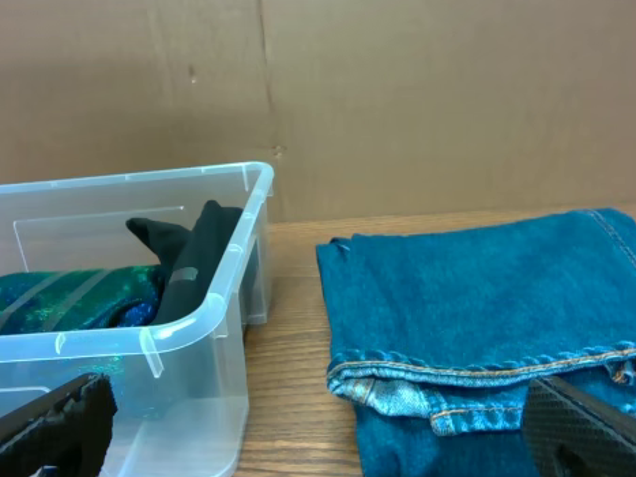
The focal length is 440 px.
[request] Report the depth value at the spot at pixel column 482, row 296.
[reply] roughly 13.8 inches
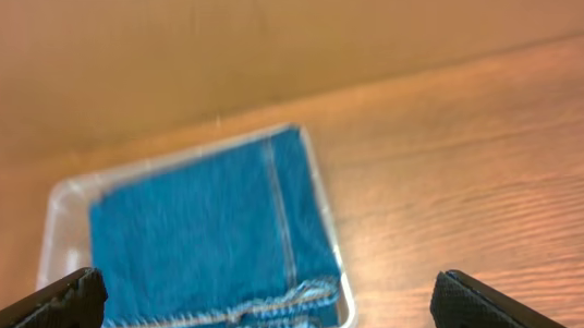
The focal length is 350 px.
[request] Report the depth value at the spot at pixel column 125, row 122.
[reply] roughly 26.7 inches
